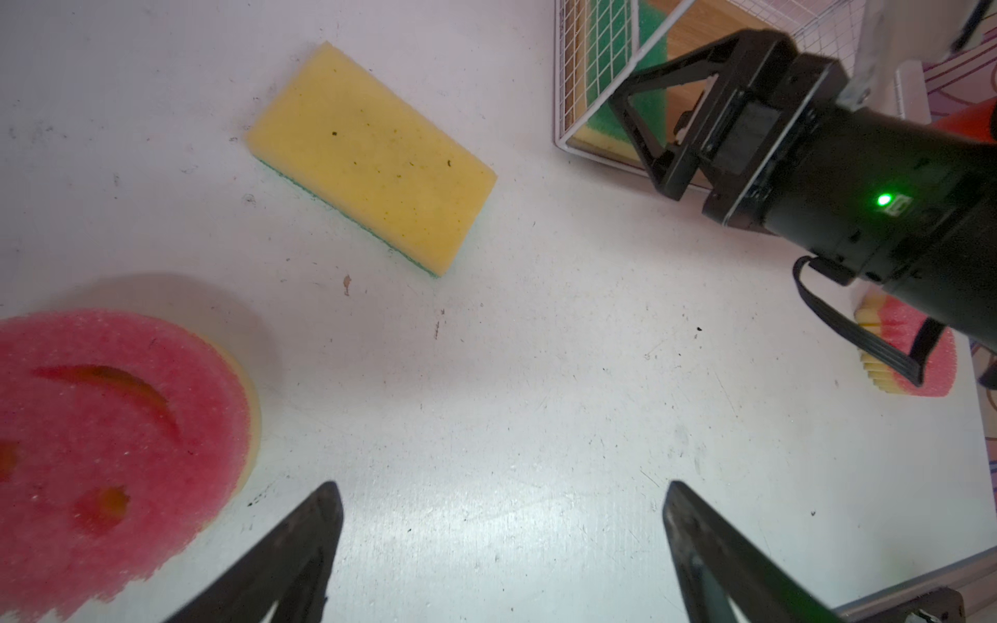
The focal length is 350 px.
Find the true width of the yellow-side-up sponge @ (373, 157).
I'd say 0.070 m.

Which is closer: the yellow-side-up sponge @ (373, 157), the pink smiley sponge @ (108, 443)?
The pink smiley sponge, it seems.

